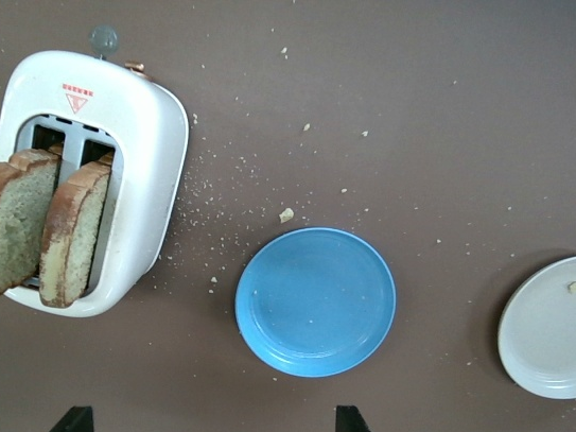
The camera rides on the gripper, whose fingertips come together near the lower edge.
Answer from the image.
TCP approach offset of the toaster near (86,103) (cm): 16.9
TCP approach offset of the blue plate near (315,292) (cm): 36.1
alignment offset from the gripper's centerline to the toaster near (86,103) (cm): 11.1 left and 16.9 up
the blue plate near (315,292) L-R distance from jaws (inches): 4.1 right
